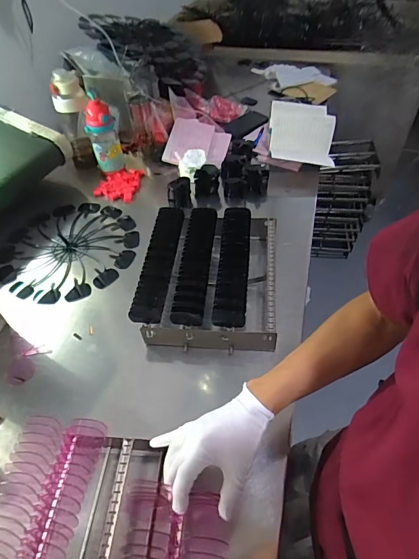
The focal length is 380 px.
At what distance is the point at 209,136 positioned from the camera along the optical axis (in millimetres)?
1176

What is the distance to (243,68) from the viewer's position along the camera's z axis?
61.86 inches

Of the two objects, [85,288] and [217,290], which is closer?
[217,290]

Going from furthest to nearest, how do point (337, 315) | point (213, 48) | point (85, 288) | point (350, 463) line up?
1. point (213, 48)
2. point (85, 288)
3. point (337, 315)
4. point (350, 463)

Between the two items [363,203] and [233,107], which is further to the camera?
[363,203]

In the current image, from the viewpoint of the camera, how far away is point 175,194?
97.2 cm

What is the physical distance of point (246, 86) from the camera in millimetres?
1439

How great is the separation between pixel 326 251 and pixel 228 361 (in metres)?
1.377

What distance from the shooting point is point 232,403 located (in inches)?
20.12

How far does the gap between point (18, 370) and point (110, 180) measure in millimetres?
593

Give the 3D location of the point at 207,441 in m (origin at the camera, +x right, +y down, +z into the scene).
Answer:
(-0.002, 0.195, 0.461)

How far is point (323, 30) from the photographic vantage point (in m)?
1.812

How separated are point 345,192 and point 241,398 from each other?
146.7 centimetres

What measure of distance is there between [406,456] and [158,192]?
90.8 cm

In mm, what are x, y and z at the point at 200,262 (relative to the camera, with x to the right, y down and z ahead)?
(-18, -33, 738)

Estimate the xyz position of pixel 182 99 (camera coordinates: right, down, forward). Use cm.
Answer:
(-8.7, -57.3, 121.9)

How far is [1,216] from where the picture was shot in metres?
0.929

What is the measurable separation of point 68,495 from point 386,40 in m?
2.134

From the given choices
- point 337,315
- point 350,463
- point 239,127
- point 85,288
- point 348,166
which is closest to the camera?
point 350,463

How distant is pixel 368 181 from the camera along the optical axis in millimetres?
1713

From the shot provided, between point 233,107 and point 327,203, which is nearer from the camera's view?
point 233,107

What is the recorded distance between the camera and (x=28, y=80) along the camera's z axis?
1153 millimetres

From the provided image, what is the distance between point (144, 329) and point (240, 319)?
175 millimetres
